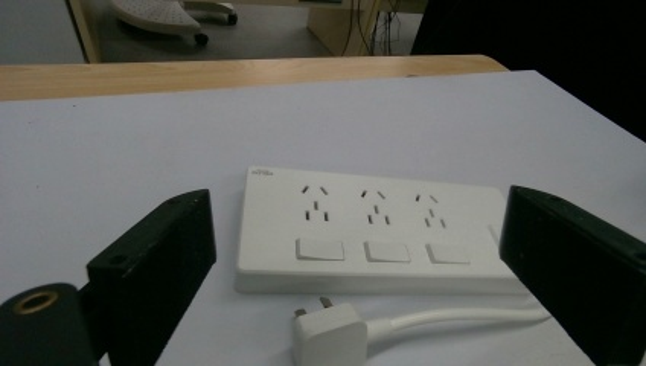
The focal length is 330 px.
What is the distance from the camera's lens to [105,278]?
0.195 ft

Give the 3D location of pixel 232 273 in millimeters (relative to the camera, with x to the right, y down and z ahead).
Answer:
(-55, 57, 205)

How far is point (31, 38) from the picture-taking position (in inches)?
41.23

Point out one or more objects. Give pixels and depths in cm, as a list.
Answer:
- white plug [328, 328]: 15.7 cm

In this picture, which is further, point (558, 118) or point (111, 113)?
point (558, 118)

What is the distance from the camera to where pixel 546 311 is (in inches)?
8.71

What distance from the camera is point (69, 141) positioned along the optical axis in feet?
0.825

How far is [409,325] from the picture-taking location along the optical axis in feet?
0.597

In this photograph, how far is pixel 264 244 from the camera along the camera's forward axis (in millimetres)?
196

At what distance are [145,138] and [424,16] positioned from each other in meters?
1.449

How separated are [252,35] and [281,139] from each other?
1.783 metres

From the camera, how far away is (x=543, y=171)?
36.2 centimetres

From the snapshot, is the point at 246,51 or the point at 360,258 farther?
the point at 246,51

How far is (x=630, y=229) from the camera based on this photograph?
0.321 meters

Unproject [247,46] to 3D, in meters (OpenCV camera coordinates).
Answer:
(-0.396, -0.727, 1.761)

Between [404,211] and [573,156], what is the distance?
30.1 cm

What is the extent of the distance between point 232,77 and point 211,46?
147.2 cm

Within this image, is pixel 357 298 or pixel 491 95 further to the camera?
pixel 491 95
